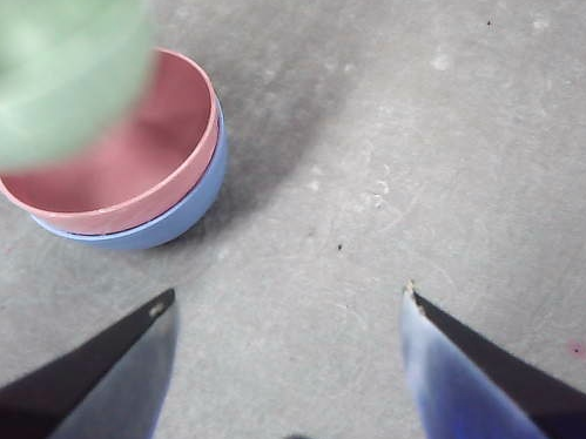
**What's the camera depth reading for the red bowl at pixel 133,173? Tell me briefly.**
16.8 in.

**is the spot at 264,294 nearer to camera compared to the spot at 366,39**
Yep.

**Estimate, in the real 3D scene, the distance from the spot at 283,336 to the red bowl at pixel 133,173. Tell me briefly.**
About 7.1 in apart.

**Need the closer of the spot at 156,321 and the green bowl at pixel 28,55 to the camera. Tell me briefly.**
Looks like the spot at 156,321.

**Between the green bowl at pixel 28,55 and the spot at 264,294, what's the distance? Answer in a sentence.**
It comes to 8.7 in.

**Determine the distance from the spot at 382,113 to the spot at 549,391. Tell me briefly.**
Estimated: 14.2 in.

**What's the z-distance of the spot at 283,336 from the camera? Answer in a sentence.**
It's 14.1 in away.

**If I'm looking through this camera, how far away is the spot at 549,391? Answer in a sentence.**
The camera is 3.4 in from the spot at 549,391.

